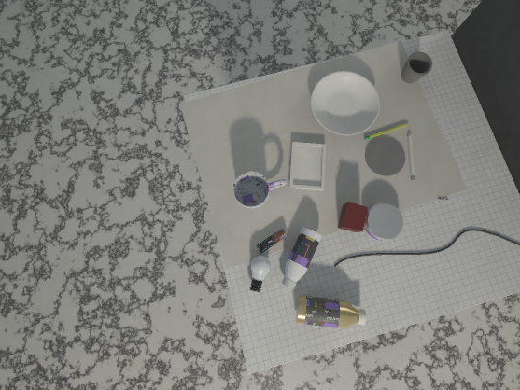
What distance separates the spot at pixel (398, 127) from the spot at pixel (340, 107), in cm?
14.8
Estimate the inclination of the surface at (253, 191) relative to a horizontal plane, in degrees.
0
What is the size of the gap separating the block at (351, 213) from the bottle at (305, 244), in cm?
4.5
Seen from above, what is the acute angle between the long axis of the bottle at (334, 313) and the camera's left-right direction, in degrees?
7
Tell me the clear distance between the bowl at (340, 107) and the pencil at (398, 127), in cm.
2.4
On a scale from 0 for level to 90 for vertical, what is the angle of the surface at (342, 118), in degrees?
0
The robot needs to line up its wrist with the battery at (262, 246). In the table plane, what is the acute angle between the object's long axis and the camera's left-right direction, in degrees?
34
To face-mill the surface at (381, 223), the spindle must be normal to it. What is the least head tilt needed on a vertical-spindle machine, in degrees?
0
